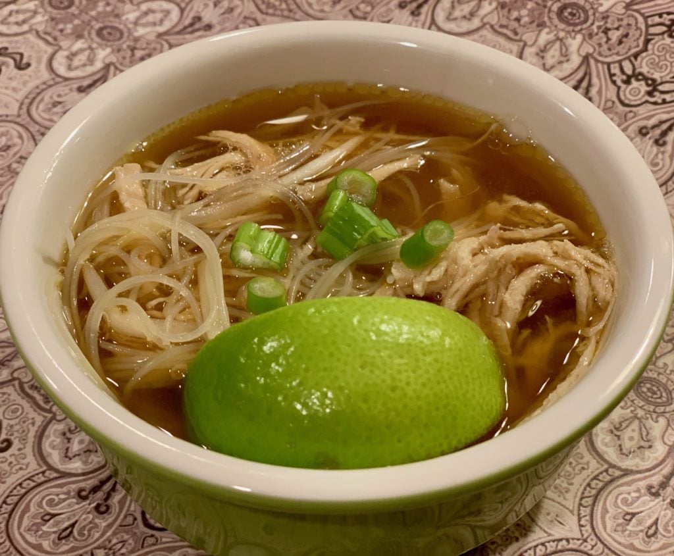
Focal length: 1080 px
Input: Width across the scallion slice near 353,230, please. Report lengths in meters. A rough figure will do. Just the number.
Output: 0.01
Input: would the chicken piece near 226,163 be more than 0.024 m across
(yes/no)
Output: no
Input: how far between the chicken piece near 226,163 and the shredded chicken near 516,275
Report lengths in meters. A rough figure will do. Just the number.
Output: 0.07
